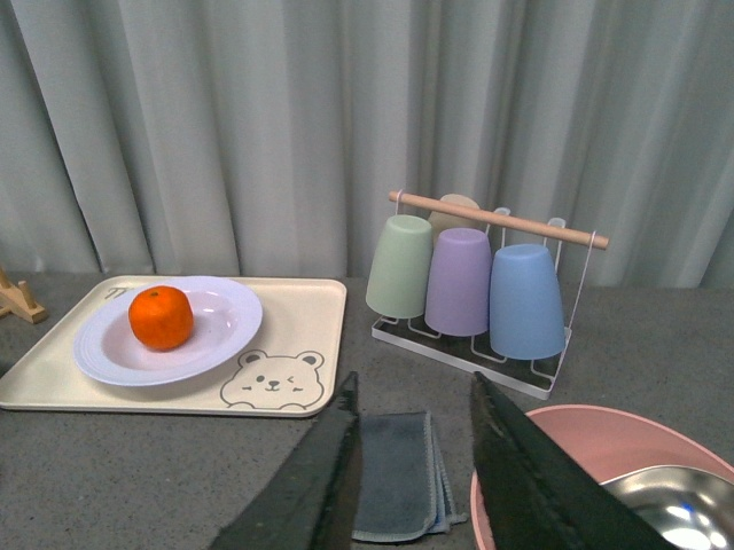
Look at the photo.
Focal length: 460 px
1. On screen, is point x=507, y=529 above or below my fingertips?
Below.
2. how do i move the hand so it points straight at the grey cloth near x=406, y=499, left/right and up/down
Right 0.025m, then down 0.292m.
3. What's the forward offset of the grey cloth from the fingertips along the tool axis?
0.171m.
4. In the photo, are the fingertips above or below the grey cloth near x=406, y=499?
Above.
